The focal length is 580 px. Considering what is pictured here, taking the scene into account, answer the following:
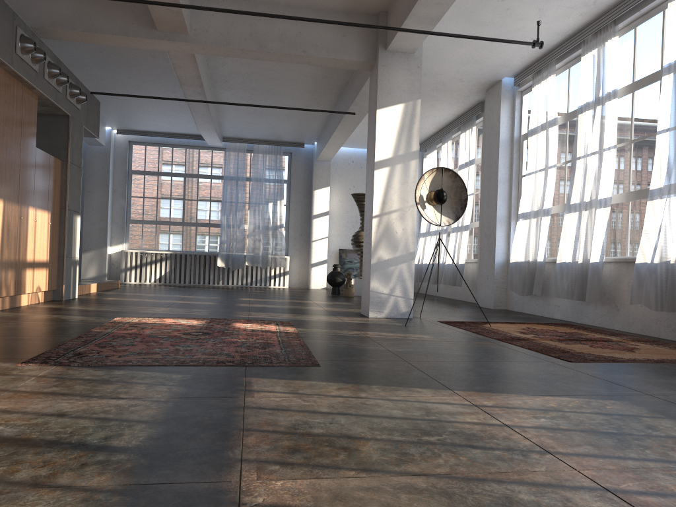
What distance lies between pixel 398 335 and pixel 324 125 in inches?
365

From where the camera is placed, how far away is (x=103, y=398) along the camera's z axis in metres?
2.71

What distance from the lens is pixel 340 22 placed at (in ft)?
21.2

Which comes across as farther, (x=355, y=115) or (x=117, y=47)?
(x=355, y=115)

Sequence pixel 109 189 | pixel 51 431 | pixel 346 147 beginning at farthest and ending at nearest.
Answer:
pixel 346 147 > pixel 109 189 > pixel 51 431

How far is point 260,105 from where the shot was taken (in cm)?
1005

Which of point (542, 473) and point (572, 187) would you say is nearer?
point (542, 473)

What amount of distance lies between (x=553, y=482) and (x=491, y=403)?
1.07m

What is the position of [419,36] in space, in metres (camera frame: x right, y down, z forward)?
(0.68, -2.79, 7.09)

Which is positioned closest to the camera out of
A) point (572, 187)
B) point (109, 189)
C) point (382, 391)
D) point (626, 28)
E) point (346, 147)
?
point (382, 391)

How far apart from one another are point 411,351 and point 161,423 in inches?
101

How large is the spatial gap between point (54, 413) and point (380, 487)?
1497 mm

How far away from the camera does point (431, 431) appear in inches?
92.9

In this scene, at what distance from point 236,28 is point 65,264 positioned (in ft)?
13.9

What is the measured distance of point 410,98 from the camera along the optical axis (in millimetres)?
7646

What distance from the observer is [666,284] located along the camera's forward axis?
602 centimetres

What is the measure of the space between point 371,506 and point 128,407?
142cm

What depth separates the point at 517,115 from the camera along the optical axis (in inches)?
396

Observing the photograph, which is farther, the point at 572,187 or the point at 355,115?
the point at 355,115

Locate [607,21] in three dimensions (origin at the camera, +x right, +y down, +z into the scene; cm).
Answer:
(306, -306, 731)

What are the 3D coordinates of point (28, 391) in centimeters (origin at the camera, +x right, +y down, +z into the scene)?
(-160, 60, 280)

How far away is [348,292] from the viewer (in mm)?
12437

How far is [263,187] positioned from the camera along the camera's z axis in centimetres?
1588
